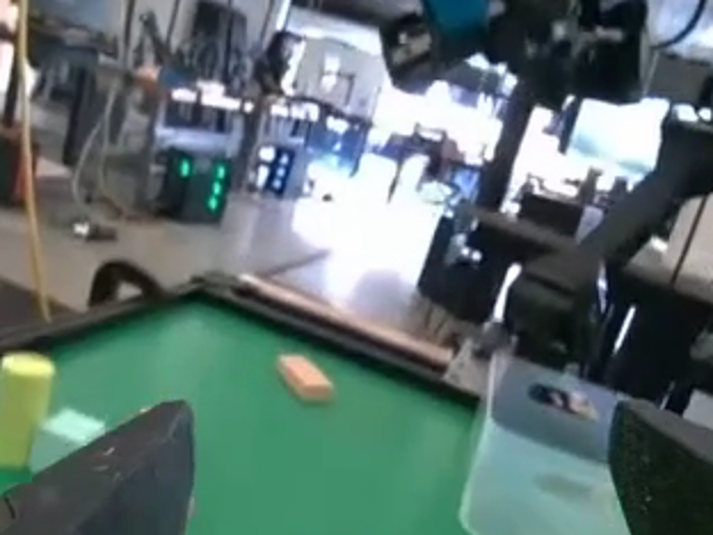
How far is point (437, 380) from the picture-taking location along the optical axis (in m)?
0.75

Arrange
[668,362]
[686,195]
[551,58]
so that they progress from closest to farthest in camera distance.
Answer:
[551,58] < [686,195] < [668,362]

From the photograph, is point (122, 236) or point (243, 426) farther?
point (122, 236)

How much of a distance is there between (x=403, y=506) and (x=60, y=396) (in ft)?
0.83

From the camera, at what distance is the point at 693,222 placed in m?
1.14

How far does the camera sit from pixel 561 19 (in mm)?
487

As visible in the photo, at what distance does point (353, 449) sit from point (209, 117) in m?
4.30

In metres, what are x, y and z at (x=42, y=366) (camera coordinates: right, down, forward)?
(-0.179, 0.057, 0.412)

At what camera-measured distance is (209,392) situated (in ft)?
1.94

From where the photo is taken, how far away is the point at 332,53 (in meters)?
4.63

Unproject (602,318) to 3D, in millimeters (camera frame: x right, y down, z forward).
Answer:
(242, 52, 738)

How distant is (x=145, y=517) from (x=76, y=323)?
0.57 meters

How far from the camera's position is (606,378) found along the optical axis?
116.3cm

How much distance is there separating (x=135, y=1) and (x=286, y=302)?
4217 mm

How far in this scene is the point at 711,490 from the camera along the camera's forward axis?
0.08 m

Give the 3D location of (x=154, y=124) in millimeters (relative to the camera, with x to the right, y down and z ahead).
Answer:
(-1225, -856, 4485)

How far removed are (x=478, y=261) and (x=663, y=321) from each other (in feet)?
1.08

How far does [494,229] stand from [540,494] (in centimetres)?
82.2

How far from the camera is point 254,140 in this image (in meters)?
4.70

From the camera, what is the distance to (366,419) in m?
0.63

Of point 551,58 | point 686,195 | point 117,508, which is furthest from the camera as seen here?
point 686,195

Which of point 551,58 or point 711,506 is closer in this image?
point 711,506

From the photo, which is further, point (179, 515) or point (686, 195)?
point (686, 195)
